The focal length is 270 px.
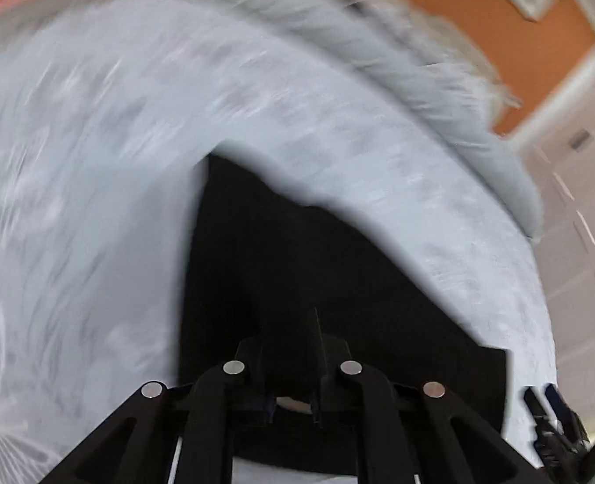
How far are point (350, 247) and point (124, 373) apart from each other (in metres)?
0.224

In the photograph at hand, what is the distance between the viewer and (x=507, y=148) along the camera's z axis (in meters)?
0.763

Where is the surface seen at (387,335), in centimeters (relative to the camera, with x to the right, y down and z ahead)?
(8.4, 8.6, 23.0)

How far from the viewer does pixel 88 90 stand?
0.211 m

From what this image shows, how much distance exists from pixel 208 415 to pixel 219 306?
0.385 feet

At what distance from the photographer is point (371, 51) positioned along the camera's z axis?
63.0 cm

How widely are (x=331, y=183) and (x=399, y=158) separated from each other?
0.227 meters

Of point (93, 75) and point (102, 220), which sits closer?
point (102, 220)

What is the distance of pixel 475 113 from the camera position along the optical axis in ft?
3.336

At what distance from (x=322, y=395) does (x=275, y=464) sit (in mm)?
130

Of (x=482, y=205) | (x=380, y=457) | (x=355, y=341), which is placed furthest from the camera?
(x=482, y=205)

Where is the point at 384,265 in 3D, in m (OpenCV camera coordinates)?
(0.092, 0.025, 0.275)

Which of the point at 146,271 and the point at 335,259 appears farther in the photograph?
the point at 335,259

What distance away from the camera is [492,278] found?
1.421 feet

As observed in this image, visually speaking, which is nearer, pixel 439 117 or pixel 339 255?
pixel 339 255

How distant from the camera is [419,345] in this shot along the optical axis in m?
0.239

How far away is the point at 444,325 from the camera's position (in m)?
0.273

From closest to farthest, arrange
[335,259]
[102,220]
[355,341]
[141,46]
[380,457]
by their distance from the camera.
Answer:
[380,457] < [102,220] < [355,341] < [335,259] < [141,46]

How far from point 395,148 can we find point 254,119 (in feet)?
0.969

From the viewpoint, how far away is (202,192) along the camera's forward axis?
222 millimetres

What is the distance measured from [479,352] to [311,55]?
73.4cm

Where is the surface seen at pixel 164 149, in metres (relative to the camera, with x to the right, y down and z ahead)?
(-0.128, -0.090, 0.227)

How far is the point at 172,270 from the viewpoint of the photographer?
0.588 feet
